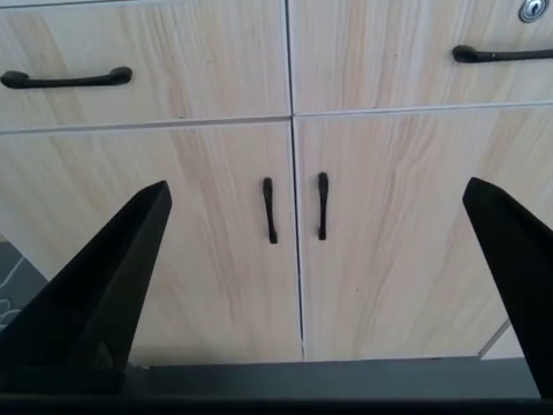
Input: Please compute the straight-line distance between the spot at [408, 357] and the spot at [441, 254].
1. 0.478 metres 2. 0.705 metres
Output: 1.
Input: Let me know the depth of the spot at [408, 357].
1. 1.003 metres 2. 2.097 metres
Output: 1.
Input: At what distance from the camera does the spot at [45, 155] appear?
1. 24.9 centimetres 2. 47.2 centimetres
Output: 2.
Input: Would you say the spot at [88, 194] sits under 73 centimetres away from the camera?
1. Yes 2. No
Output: 1.
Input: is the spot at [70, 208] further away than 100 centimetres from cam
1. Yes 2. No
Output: 2.
